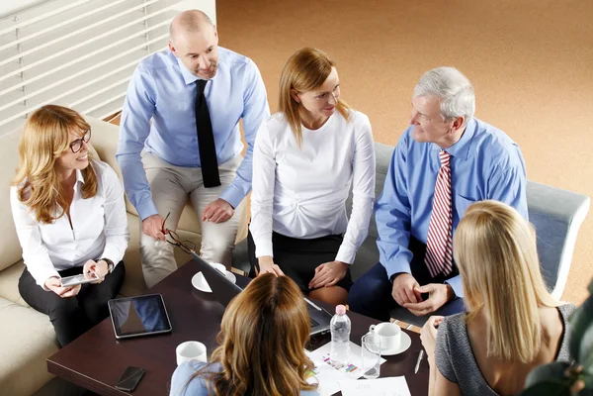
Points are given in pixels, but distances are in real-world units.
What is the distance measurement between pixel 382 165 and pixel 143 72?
1.12m

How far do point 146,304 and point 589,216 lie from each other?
9.09ft

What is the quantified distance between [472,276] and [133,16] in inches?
150

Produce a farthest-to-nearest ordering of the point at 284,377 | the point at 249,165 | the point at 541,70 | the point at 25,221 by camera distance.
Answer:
the point at 541,70
the point at 249,165
the point at 25,221
the point at 284,377

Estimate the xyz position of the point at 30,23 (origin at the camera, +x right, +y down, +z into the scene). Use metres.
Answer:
(-1.51, -0.99, 4.09)

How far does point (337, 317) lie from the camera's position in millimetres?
2215

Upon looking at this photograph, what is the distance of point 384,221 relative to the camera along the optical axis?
283cm

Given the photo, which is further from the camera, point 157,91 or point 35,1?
point 35,1

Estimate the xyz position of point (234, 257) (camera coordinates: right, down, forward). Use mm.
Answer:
(-273, 264, 3199)

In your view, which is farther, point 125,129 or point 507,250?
point 125,129

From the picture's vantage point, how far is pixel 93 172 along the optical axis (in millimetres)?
2816

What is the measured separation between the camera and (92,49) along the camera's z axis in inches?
187

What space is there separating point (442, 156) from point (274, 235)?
2.58 feet

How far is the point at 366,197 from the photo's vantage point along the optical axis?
2879mm

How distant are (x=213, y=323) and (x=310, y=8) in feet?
18.4

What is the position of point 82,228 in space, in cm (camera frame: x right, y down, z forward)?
(-83, 12, 281)

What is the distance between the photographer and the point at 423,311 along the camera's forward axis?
8.53 feet

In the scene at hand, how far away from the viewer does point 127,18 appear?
4887 millimetres

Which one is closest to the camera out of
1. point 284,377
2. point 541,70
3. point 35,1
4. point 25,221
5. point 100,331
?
point 284,377

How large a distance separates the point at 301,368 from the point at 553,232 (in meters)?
1.41

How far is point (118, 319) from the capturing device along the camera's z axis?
7.64ft

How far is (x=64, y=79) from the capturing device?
176 inches

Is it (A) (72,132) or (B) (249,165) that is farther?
(B) (249,165)
